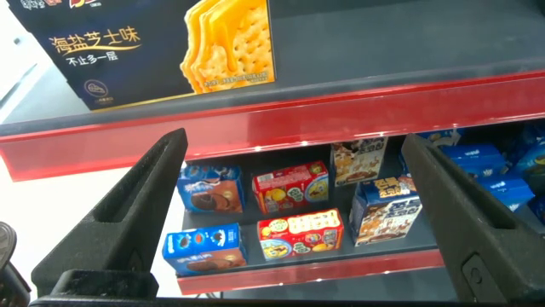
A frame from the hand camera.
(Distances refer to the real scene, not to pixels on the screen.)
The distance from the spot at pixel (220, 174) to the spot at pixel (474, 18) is 17.2 inches.
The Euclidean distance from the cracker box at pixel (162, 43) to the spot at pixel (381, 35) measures 7.9 inches.
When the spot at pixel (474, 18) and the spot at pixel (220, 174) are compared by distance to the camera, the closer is the spot at pixel (474, 18).
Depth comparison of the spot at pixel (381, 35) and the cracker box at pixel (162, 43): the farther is the spot at pixel (381, 35).
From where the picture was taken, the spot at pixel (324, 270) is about 20.2 inches away.
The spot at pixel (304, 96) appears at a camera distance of 8.9 inches.
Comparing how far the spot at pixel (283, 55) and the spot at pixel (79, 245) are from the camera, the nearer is the spot at pixel (79, 245).
